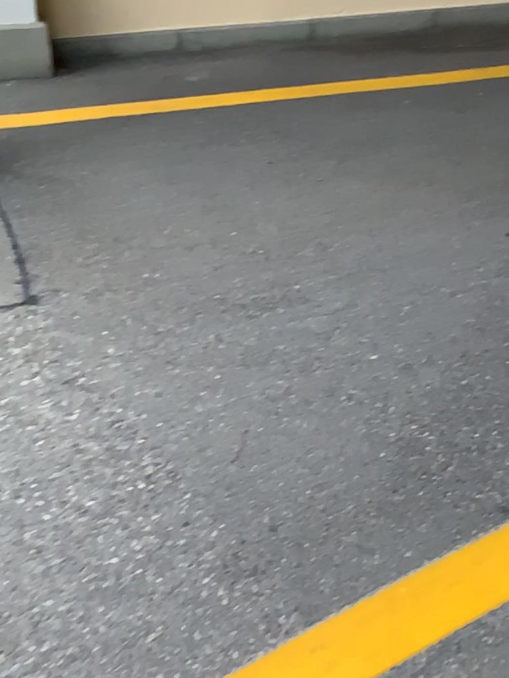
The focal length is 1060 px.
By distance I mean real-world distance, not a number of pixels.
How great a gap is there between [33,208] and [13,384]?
43.6 inches

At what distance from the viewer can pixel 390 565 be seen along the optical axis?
6.22 feet

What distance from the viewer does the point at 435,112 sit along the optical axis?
430 cm

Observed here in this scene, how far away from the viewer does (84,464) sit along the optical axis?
87.5 inches

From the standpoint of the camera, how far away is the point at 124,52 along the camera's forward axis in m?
4.98

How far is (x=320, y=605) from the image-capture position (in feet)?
5.96

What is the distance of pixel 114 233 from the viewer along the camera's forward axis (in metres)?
3.29

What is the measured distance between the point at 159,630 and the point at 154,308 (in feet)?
3.92

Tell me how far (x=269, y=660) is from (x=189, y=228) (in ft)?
6.00

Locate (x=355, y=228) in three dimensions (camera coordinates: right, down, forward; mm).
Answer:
(308, -335, 3270)

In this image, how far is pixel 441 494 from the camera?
2.07 metres

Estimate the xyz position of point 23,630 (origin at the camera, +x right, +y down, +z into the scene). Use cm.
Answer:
(-40, 50, 181)

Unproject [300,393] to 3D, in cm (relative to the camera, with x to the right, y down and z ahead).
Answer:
(10, 13, 243)

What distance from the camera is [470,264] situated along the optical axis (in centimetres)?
302

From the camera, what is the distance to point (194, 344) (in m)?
2.66
